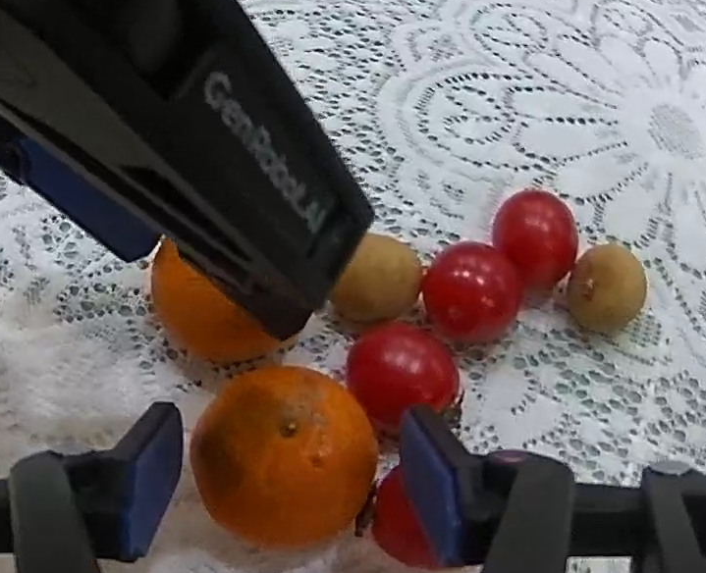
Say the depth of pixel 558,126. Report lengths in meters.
roughly 0.293 meters
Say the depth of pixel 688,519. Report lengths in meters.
roughly 0.076 meters
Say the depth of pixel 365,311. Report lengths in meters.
roughly 0.211 meters
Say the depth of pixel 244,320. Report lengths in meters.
roughly 0.189 meters
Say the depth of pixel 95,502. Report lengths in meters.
roughly 0.094 meters
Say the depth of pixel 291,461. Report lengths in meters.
roughly 0.151 meters
